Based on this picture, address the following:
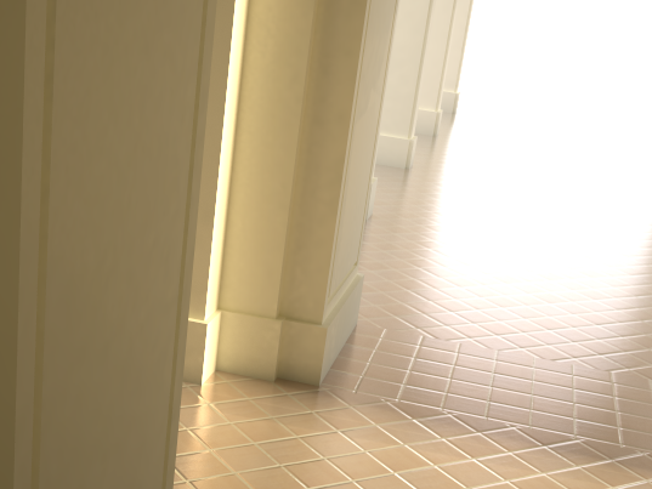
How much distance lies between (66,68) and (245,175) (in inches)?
171

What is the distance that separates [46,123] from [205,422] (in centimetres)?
406

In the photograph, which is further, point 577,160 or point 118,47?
point 577,160

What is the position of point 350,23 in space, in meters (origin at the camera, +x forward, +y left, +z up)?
(6.72, -0.14, 1.33)

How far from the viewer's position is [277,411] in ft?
22.0

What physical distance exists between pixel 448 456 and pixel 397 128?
9.97 metres

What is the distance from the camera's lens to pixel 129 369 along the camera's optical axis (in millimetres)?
3395

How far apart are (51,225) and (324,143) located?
4.35 metres

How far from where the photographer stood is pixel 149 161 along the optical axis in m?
3.29

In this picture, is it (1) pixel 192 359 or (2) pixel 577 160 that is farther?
(2) pixel 577 160

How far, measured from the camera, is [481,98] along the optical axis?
88.5 ft

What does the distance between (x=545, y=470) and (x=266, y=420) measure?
1741 millimetres

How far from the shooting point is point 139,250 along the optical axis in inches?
130

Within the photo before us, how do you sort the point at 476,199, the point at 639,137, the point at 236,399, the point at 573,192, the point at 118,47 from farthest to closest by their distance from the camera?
the point at 639,137, the point at 573,192, the point at 476,199, the point at 236,399, the point at 118,47

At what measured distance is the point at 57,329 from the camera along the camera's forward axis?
109 inches

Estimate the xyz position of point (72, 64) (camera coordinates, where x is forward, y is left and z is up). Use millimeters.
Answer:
(2632, 612, 428)

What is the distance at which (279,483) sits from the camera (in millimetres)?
5744

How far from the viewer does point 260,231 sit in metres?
7.01

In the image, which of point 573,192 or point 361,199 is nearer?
point 361,199

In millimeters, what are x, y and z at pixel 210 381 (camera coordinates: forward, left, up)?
(7040, 771, -913)

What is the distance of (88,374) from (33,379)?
1.24ft

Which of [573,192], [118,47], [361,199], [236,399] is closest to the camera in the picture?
[118,47]

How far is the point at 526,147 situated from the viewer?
19.8 metres
